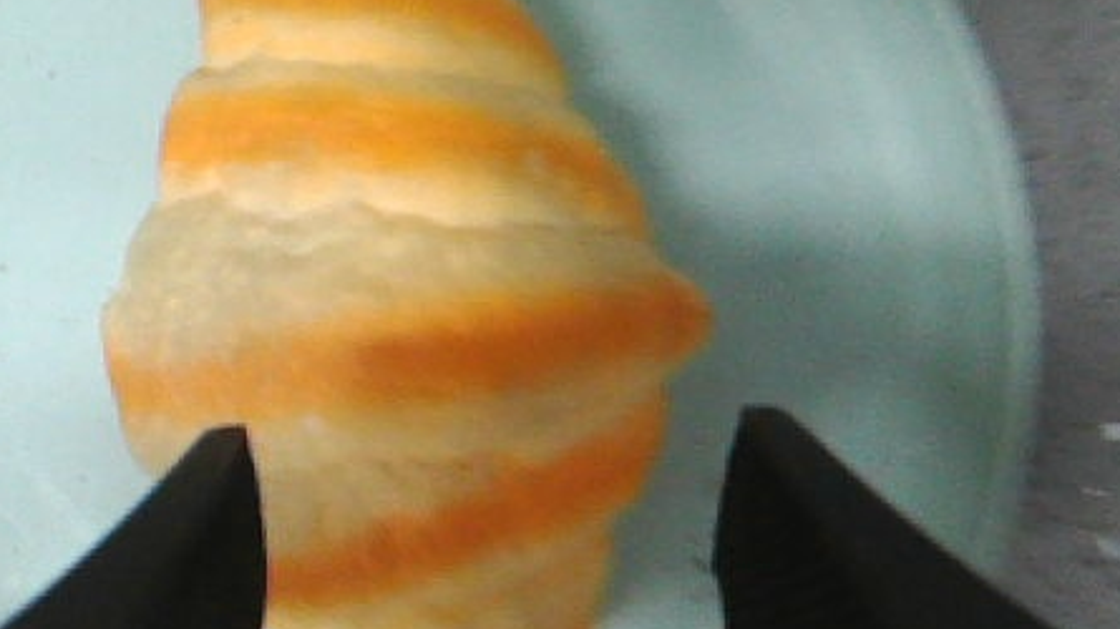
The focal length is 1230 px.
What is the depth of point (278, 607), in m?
0.16
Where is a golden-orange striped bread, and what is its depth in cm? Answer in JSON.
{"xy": [396, 270], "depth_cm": 16.0}
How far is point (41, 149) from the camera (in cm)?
20.7
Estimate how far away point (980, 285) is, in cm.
21.1
